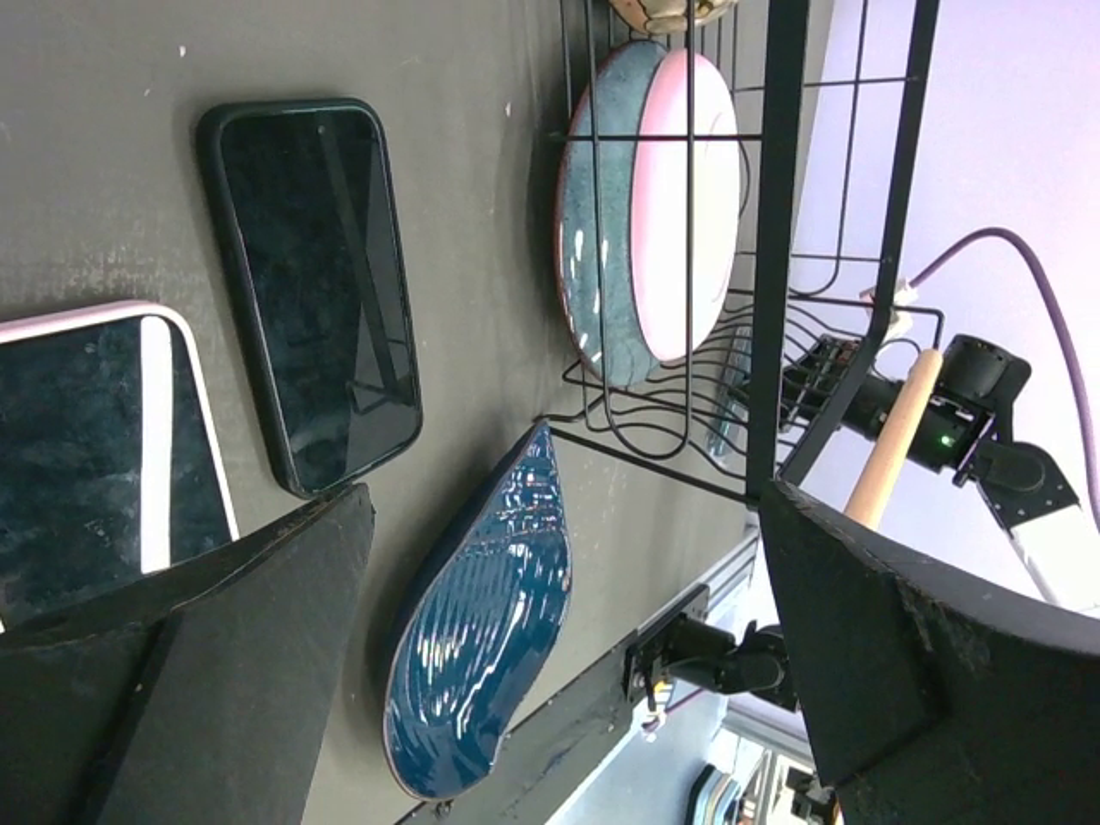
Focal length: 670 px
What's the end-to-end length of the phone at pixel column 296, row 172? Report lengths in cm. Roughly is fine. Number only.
15
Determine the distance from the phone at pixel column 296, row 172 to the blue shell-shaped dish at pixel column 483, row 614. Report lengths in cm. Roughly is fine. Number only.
25
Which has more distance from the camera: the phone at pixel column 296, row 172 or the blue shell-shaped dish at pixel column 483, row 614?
blue shell-shaped dish
